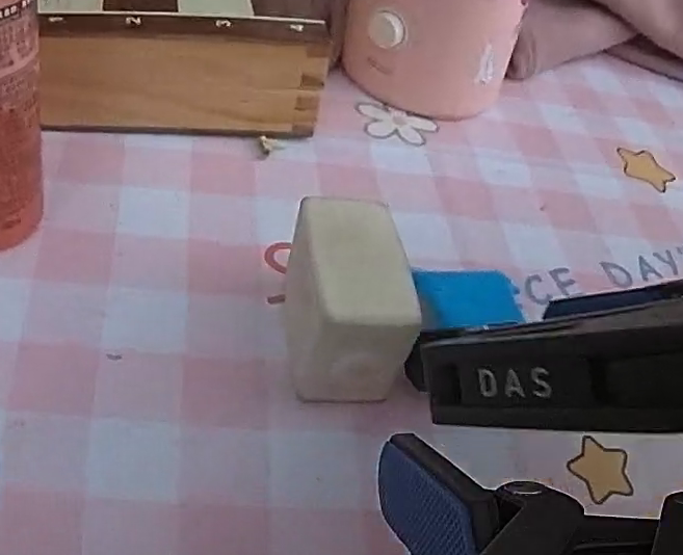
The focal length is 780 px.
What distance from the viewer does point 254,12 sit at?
0.999 ft

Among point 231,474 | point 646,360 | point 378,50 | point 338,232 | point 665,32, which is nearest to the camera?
point 646,360

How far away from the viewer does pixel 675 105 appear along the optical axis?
1.493 feet

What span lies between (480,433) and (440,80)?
17.7 cm

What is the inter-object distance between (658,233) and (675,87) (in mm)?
175

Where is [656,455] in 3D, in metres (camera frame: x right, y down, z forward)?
(0.114, 0.062, 0.256)

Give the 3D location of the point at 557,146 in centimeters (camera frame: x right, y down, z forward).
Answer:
(11.1, -6.5, 38.0)

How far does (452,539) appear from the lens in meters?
0.108

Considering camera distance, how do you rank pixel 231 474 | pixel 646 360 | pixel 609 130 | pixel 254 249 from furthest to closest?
pixel 609 130, pixel 254 249, pixel 231 474, pixel 646 360

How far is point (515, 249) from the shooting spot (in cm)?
31.4

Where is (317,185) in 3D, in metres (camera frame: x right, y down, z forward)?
(-0.009, -0.037, 0.312)

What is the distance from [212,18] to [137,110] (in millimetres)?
49

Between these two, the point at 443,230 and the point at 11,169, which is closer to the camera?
the point at 11,169

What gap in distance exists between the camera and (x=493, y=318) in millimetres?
250

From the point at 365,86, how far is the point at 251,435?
0.664ft

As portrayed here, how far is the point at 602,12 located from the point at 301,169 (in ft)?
0.851

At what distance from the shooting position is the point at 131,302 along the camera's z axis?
249 millimetres

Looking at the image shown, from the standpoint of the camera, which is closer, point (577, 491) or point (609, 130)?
point (577, 491)

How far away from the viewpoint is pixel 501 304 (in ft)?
0.839

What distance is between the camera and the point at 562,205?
0.346 m

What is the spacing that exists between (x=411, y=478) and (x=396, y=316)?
0.310 feet

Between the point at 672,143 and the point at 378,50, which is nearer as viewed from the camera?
the point at 378,50

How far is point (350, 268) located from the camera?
0.225 meters
